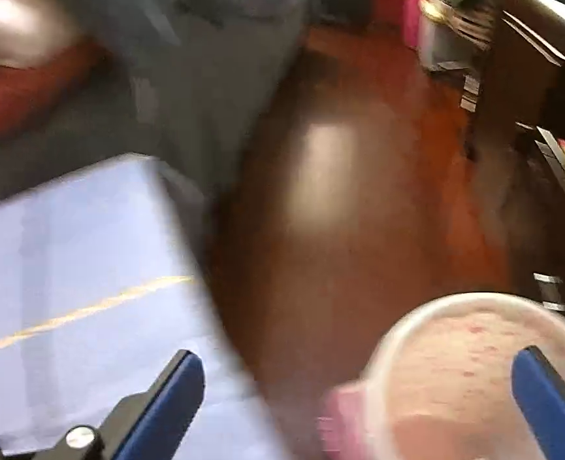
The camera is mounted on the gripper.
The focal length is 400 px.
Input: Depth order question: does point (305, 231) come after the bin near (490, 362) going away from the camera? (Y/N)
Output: Y
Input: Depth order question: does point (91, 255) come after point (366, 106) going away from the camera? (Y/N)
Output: N
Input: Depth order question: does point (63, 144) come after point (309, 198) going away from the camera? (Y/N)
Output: N
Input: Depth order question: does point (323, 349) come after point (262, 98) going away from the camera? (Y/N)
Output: N
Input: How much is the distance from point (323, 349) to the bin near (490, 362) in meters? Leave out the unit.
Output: 0.435
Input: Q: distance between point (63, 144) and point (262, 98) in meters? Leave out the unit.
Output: 0.809
